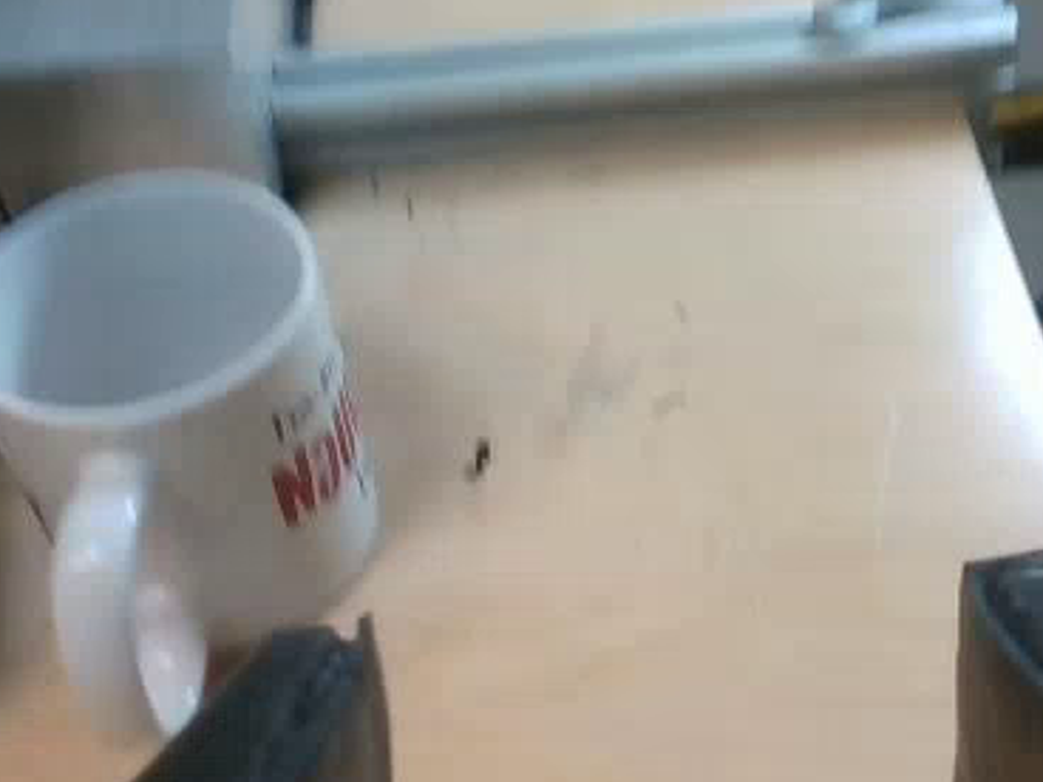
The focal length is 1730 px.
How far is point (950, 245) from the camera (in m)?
0.533
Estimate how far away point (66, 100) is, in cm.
49.8
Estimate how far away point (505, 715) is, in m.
0.423
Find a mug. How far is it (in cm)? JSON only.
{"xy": [145, 341], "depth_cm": 45.2}
